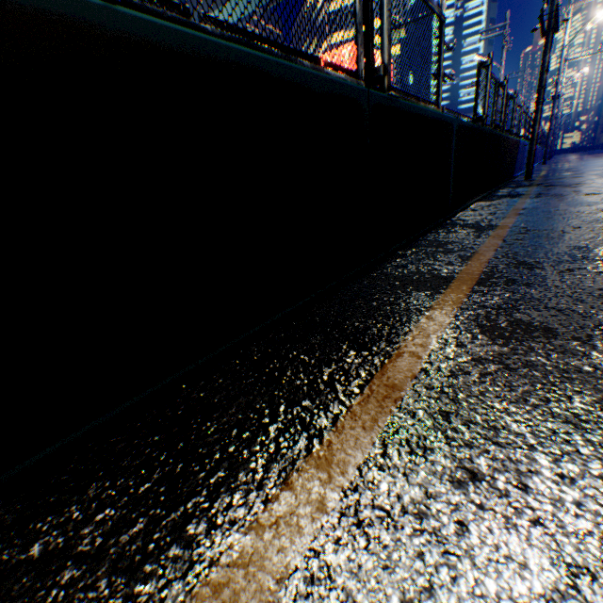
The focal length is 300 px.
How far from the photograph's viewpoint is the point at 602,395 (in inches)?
38.0

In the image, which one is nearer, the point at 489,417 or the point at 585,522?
the point at 585,522

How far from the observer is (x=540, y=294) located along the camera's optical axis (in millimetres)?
1713

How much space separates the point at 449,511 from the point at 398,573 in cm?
19

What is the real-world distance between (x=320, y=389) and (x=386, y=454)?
0.36 m

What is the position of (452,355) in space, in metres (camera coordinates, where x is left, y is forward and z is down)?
(-0.63, 1.26, 0.23)

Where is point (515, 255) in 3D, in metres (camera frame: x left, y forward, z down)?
(-1.73, 2.44, -0.37)

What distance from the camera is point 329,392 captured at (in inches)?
44.5

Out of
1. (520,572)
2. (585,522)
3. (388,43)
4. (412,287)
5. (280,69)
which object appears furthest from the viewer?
(388,43)

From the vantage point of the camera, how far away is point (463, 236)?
3.32m

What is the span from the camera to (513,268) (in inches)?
85.6

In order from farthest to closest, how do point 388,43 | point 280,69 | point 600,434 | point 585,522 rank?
point 388,43, point 280,69, point 600,434, point 585,522

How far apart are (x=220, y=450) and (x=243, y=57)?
1.69 metres

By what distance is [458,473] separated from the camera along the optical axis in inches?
30.6

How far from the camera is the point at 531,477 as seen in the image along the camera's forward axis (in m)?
0.75

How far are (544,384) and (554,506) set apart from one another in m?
0.48

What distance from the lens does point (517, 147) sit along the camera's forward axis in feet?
37.8

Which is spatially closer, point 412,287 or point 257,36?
point 412,287

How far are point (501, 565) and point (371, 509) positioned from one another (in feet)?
0.85

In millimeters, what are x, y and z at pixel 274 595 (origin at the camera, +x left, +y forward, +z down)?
(52, 586, 573)

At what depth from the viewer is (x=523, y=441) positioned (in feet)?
2.76

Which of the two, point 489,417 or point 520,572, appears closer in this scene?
point 520,572

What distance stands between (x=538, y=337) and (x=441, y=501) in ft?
3.18
